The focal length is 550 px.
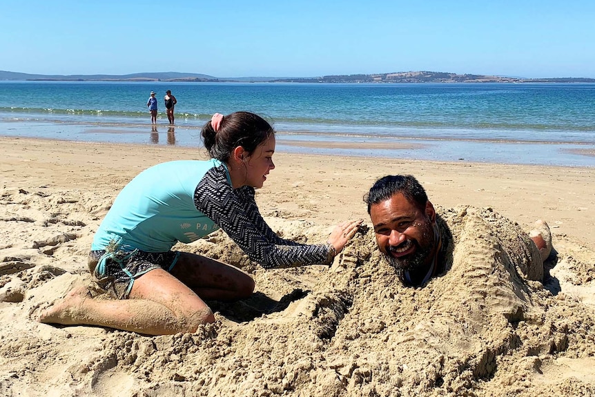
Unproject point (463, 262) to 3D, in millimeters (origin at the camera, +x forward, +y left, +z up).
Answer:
(3111, -933, -357)

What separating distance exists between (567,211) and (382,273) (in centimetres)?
407

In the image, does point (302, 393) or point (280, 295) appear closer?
point (302, 393)

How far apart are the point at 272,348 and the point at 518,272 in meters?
1.65

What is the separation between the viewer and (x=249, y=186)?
11.6 ft

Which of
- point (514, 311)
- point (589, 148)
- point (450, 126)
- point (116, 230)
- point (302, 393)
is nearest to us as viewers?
point (302, 393)

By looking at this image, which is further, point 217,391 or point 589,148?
point 589,148

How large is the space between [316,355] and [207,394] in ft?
1.79

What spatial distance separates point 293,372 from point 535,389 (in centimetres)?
111

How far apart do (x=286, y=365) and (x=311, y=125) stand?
62.9ft

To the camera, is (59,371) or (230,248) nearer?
(59,371)

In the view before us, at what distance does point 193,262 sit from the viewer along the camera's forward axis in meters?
3.82

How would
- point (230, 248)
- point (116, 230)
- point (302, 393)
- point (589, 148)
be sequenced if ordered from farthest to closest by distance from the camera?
point (589, 148) > point (230, 248) > point (116, 230) > point (302, 393)

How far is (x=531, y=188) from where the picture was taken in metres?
7.82

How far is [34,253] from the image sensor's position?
446cm

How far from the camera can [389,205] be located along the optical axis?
3131 millimetres

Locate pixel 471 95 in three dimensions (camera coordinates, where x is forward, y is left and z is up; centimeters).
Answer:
(6231, -1961, 1157)

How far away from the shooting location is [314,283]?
4266 millimetres

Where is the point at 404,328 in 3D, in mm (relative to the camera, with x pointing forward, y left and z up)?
(2918, -562, -684)

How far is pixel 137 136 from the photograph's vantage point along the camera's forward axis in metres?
16.5

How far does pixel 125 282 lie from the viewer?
11.1ft

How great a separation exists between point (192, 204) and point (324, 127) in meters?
17.5

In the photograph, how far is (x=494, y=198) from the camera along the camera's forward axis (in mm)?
7203
